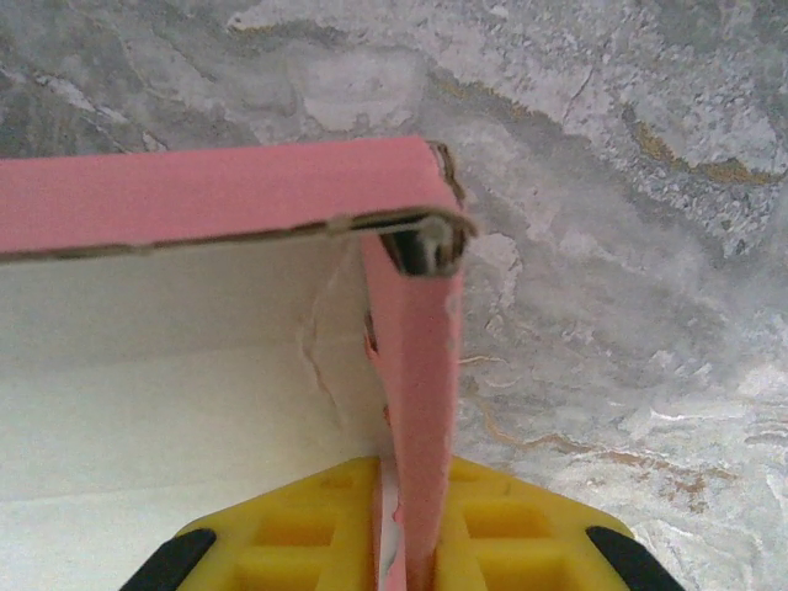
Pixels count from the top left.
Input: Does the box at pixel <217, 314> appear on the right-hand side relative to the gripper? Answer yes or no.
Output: No
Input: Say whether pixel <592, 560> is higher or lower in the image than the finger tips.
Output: In the image, pixel <592, 560> appears lower than the finger tips.
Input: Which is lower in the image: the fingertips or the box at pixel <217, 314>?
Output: In the image, the fingertips appear lower than the box at pixel <217, 314>.
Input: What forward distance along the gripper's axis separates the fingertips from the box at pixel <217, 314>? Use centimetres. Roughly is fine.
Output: Estimated 2 cm.
